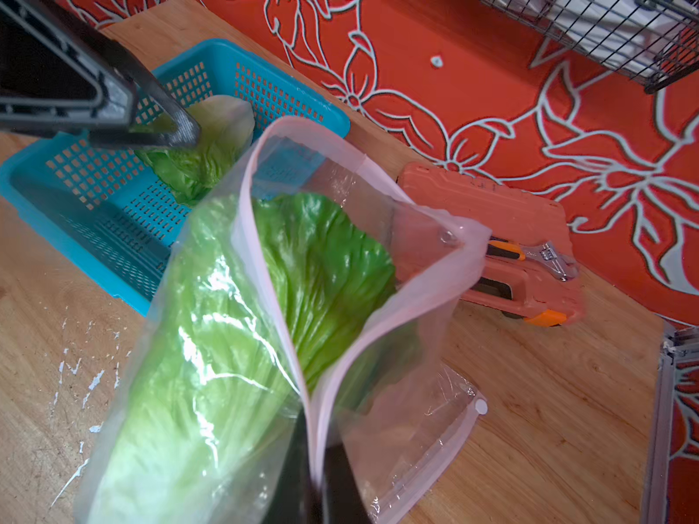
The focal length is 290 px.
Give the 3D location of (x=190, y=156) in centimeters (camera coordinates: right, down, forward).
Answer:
(-20.5, -12.7, 35.3)

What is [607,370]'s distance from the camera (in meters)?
0.478

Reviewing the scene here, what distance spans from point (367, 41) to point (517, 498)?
0.651m

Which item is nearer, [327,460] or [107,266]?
[327,460]

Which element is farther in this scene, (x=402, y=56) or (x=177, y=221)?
(x=402, y=56)

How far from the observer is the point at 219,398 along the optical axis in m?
0.102

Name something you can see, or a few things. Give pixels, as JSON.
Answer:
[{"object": "clear zipper bag", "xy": [359, 336]}]

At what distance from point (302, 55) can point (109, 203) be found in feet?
1.479

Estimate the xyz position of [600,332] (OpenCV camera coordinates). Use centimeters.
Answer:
(38.2, 10.0, 50.4)

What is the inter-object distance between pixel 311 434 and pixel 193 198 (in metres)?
0.409

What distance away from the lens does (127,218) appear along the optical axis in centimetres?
38.8

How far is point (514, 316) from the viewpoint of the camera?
1.523 ft

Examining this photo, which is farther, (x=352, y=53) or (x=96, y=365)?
(x=352, y=53)

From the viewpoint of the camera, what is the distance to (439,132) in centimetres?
55.8

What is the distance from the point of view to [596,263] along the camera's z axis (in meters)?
0.582

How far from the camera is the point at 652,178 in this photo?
47.0 centimetres

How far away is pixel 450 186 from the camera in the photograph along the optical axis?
19.10 inches

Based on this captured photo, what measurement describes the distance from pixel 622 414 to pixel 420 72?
0.558m
